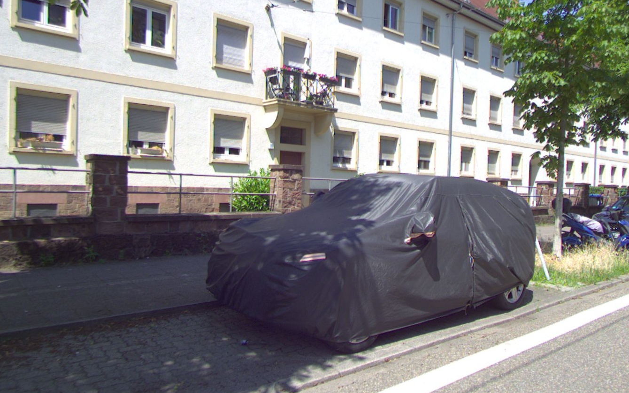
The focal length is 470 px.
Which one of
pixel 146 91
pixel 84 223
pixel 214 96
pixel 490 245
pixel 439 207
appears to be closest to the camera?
pixel 439 207

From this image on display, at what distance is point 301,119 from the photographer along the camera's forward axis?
17.5 meters

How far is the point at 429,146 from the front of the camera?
22.8 metres

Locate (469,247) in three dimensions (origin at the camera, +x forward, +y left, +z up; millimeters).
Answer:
(5222, -1741, -545)

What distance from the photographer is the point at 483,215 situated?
5632 millimetres

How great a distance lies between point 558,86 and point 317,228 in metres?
6.70

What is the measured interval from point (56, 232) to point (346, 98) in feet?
44.8

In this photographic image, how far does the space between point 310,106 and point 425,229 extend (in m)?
12.5

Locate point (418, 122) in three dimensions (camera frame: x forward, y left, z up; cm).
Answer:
(2197, -494, 335)

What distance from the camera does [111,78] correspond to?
1311 centimetres

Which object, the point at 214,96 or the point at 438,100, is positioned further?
the point at 438,100

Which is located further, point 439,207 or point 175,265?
point 175,265

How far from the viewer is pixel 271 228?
463 cm

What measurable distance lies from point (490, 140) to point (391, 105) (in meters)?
8.55

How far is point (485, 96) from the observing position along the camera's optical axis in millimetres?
25610

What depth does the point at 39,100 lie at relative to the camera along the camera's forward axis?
1218cm

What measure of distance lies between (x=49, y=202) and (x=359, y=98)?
1204 cm

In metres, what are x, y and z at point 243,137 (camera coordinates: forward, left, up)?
(16.03, 2.43, 1.95)

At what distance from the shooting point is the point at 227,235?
4.79m

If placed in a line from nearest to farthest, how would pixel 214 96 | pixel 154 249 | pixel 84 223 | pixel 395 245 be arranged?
pixel 395 245
pixel 84 223
pixel 154 249
pixel 214 96

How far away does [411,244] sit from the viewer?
15.4 feet

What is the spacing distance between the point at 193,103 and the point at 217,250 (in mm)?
10890

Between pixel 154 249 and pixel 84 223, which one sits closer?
pixel 84 223
